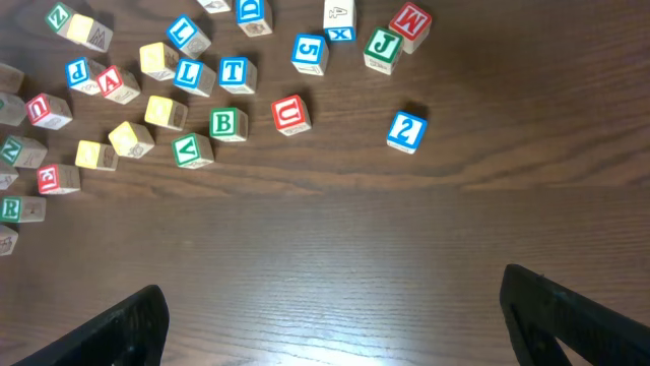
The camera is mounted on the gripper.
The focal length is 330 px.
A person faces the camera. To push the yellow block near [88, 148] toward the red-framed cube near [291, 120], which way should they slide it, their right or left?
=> left
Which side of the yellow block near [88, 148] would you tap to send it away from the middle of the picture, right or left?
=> right
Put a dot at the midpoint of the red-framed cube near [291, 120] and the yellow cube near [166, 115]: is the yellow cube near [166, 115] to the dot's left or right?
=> left
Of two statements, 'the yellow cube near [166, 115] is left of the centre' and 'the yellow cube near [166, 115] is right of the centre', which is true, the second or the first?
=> the first
